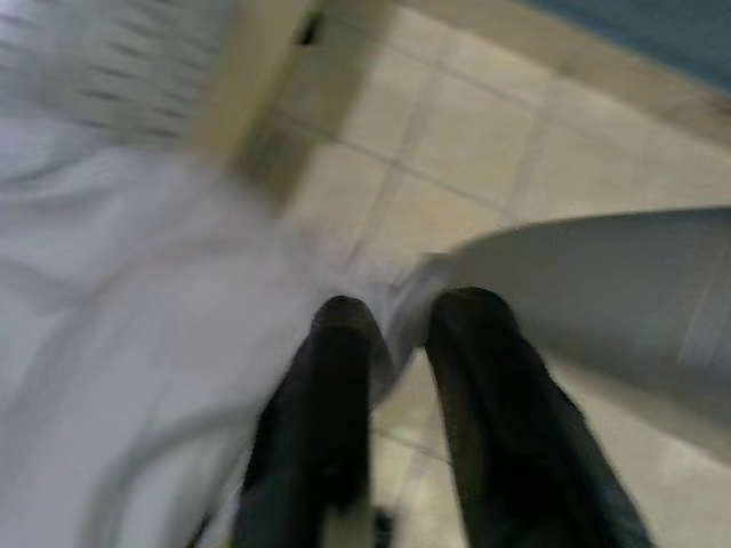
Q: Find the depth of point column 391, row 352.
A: 9.8 cm.
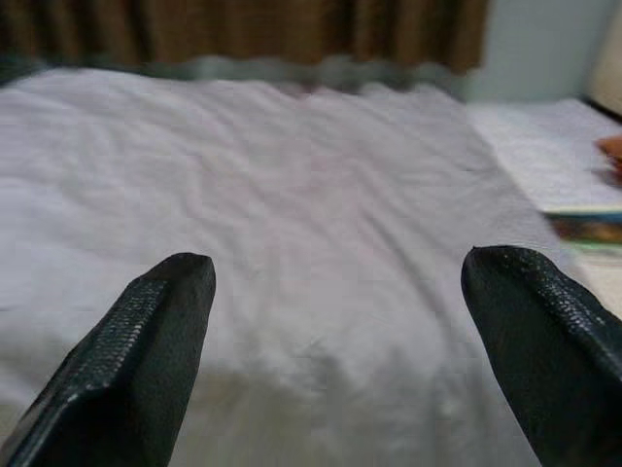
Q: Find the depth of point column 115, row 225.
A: 58.9 cm.
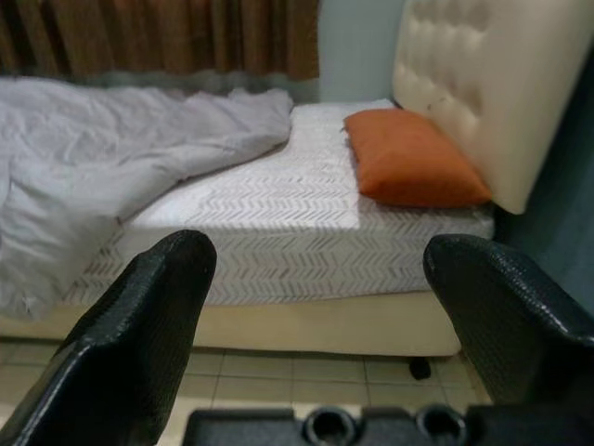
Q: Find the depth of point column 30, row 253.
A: 69.3 cm.
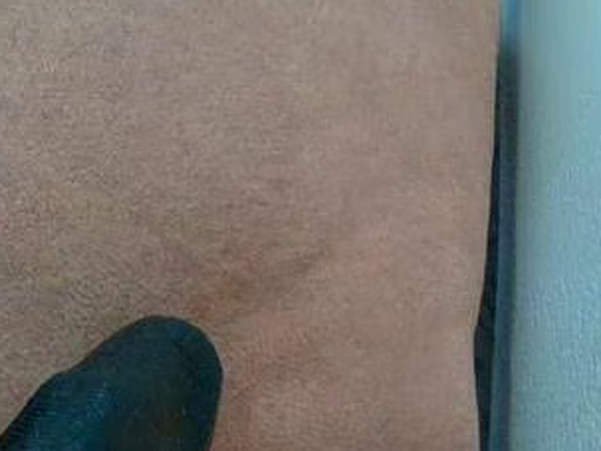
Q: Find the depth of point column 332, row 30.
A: 17.5 cm.
